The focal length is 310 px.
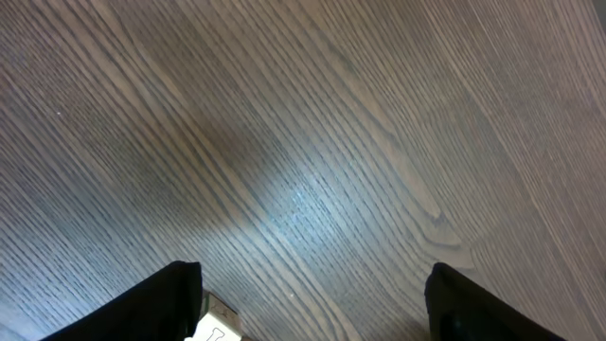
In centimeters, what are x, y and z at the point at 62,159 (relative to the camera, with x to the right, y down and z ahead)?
(-15.4, -0.7, 19.3)

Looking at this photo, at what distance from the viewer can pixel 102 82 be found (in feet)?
0.644

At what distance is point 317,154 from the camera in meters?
0.238

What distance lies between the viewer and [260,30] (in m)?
0.220

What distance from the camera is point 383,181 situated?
0.835 feet

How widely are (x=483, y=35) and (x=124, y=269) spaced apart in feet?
1.128

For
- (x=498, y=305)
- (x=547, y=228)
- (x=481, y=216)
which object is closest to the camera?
(x=498, y=305)

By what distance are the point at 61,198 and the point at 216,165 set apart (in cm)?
9.9

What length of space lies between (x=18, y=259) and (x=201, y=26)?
0.189 metres

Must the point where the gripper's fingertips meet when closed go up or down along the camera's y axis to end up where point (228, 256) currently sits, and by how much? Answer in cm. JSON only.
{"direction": "down", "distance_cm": 2.9}

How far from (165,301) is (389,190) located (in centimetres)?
20.9

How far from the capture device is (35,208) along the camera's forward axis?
0.628ft

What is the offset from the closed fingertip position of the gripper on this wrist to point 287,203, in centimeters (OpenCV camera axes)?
(-1.2, -0.9, 13.9)

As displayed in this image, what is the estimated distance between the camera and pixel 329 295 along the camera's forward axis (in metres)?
0.249

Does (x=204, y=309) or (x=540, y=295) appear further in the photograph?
(x=540, y=295)

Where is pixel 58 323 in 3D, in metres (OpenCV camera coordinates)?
(-0.161, 0.100, 0.199)

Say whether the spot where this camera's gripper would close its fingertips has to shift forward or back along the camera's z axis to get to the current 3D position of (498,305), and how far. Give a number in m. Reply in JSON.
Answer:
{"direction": "back", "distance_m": 0.028}

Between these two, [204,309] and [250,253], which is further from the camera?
[250,253]

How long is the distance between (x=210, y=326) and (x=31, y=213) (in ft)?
0.436

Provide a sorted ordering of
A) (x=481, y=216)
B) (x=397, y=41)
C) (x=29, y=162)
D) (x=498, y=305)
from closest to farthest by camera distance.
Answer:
(x=498, y=305)
(x=29, y=162)
(x=397, y=41)
(x=481, y=216)

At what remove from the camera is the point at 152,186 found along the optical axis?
0.684 feet

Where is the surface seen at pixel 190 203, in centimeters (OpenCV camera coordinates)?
(-7.9, 2.3, 21.6)

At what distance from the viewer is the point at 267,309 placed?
23.6 centimetres

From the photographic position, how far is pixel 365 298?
0.257 metres

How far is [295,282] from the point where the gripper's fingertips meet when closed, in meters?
0.155

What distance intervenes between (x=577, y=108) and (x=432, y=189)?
185 mm
